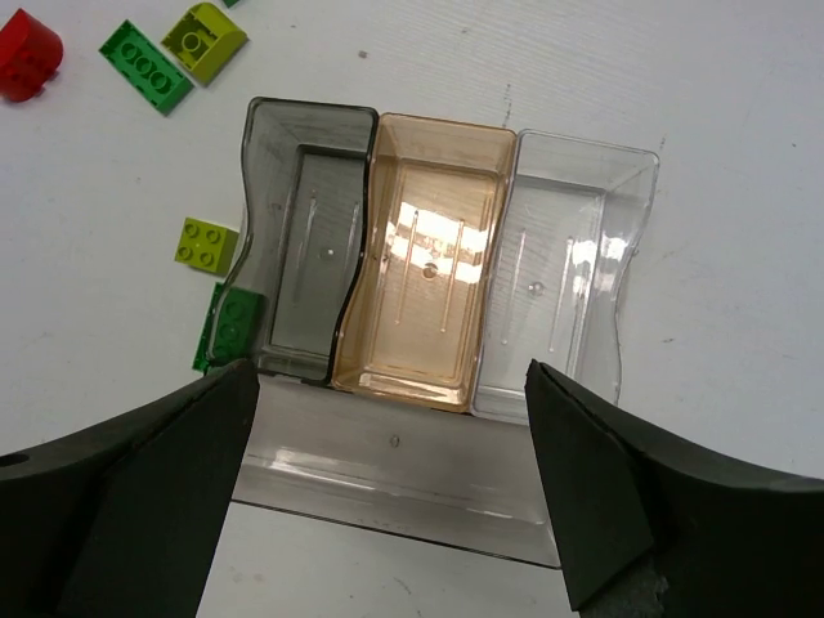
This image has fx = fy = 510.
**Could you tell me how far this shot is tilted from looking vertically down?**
6 degrees

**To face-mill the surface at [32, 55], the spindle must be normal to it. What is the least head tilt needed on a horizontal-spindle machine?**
4 degrees

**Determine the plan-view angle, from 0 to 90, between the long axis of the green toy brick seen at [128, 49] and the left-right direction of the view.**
45 degrees

